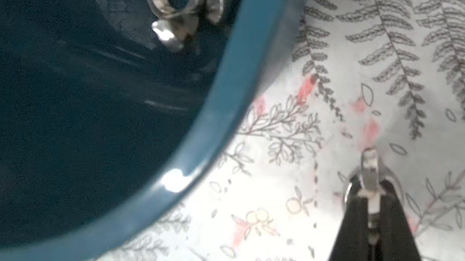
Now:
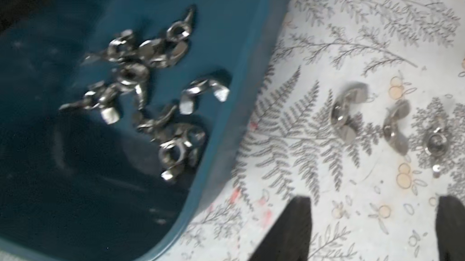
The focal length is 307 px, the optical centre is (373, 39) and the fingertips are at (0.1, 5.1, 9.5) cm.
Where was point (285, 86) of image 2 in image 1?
out of view
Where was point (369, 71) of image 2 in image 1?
out of view
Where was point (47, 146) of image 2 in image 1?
out of view
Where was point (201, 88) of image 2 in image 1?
out of view
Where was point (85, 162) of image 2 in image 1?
out of view
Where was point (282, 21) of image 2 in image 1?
out of view
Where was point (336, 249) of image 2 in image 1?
out of view
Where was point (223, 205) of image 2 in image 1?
[285, 105]
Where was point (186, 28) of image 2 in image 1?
out of view
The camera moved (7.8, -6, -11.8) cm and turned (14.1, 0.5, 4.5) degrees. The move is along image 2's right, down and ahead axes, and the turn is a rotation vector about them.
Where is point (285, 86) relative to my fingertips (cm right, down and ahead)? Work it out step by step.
Match in image 1: out of view, so can't triangulate
Depth ≈ 23.9 cm
Right of the camera ≈ -6.8 cm
Down from the camera ≈ 3.4 cm
Offset = (right, down, depth) - fingertips = (-6.8, 3.4, 23.9) - (0.1, 5.1, 9.5) = (-6.9, -1.7, 14.4) cm
Would the fingertips close on that exact spot? no
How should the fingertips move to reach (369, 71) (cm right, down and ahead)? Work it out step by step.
Match in image 1: out of view, so can't triangulate
Depth ≈ 24.1 cm
Right of the camera ≈ -0.3 cm
Down from the camera ≈ 2.3 cm
Offset = (right, down, depth) - fingertips = (-0.3, 2.3, 24.1) - (0.1, 5.1, 9.5) = (-0.4, -2.8, 14.6) cm
Would the fingertips close on that exact spot? no
